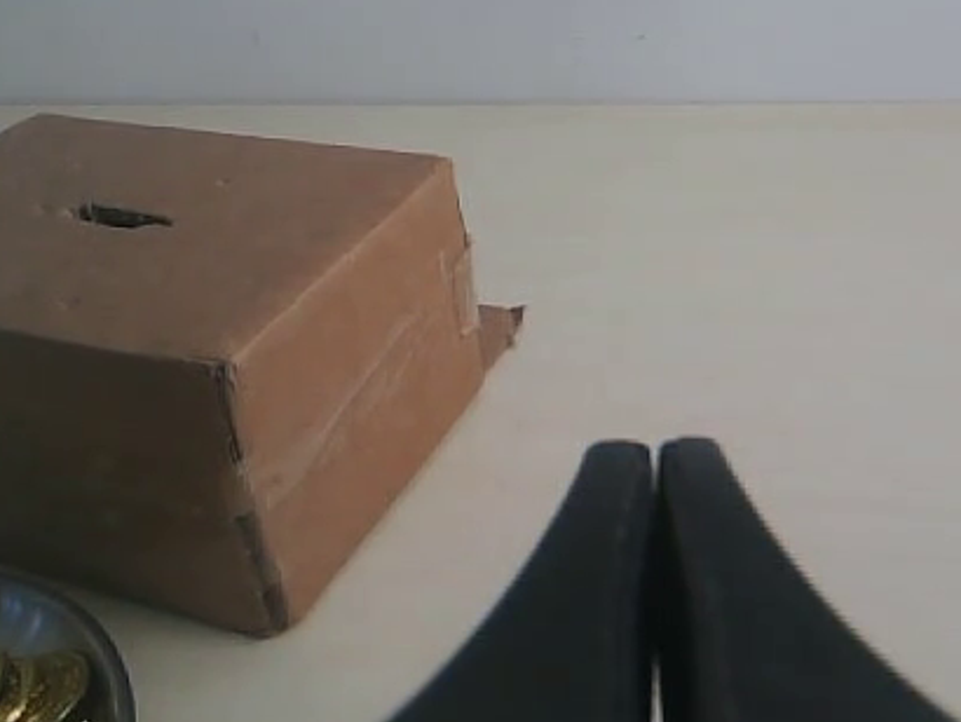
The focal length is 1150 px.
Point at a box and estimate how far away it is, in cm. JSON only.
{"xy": [183, 345], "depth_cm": 33.0}
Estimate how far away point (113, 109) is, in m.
0.801
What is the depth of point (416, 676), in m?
0.362
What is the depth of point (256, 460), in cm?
34.4
